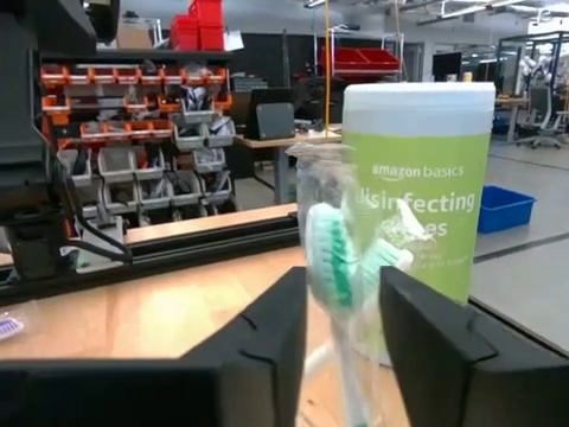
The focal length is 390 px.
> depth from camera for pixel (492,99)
10 inches.
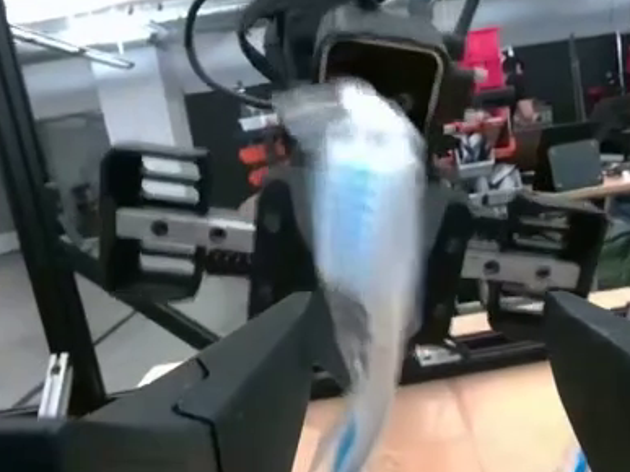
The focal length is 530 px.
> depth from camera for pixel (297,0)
9 inches.
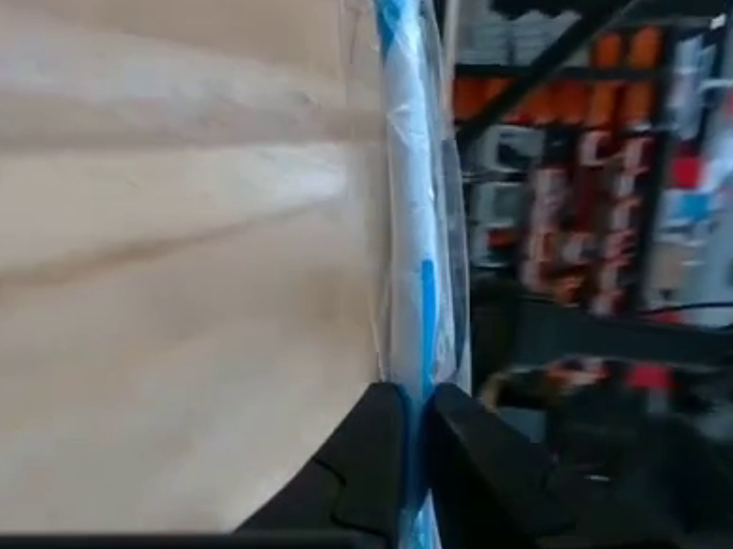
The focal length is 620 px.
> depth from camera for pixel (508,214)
88 inches.
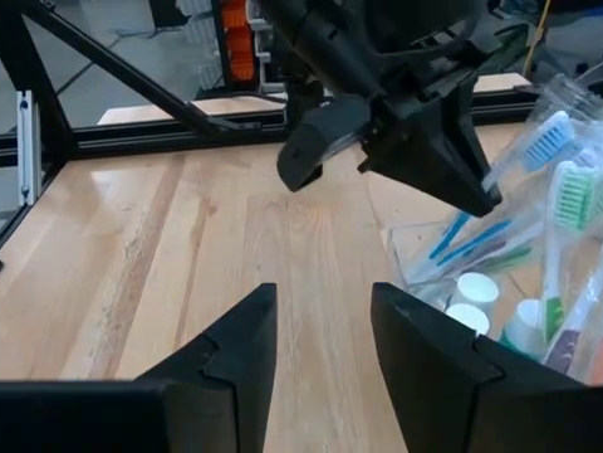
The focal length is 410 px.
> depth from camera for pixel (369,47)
9 inches.
